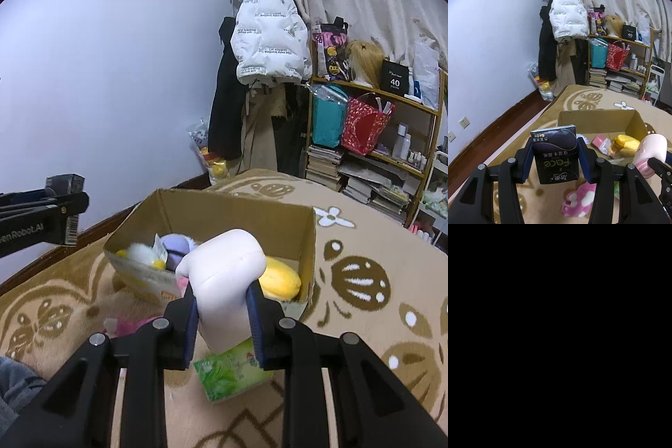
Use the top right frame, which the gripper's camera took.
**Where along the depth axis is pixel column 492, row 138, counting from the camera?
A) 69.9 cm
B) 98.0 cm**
B

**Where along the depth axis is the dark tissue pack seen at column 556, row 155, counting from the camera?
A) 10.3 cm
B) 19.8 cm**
A

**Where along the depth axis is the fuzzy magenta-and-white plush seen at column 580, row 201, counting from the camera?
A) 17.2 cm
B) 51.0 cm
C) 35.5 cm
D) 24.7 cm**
A

